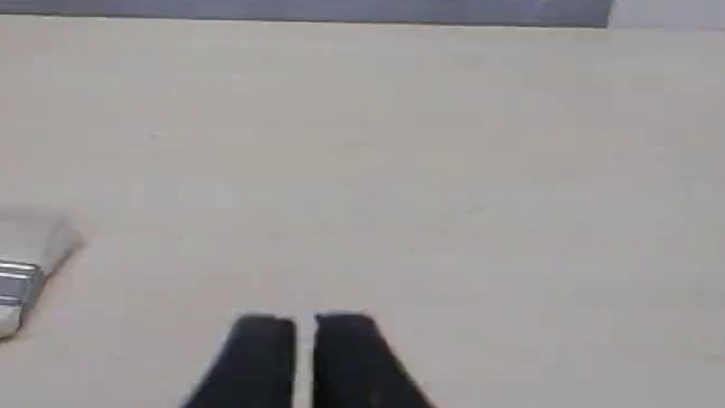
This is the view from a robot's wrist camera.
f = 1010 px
Q: Depth ordering question: the spot at <372, 179> in front of the spot at <290, 73> relative to the camera? Answer yes or no.
A: Yes.
Q: How far off is the spot at <591, 384> from the spot at <253, 191>?
A: 188 mm.
Q: Is the spot at <653, 348> in front of the spot at <549, 209>, as seen from the camera? Answer yes or no.
A: Yes.
Q: Does the camera see the spot at <29, 15> at a greater distance than the spot at <253, 191>? Answer yes or no.
A: Yes.
Q: How far are the spot at <290, 73> and the spot at <29, 15> from each other?
A: 210 mm.
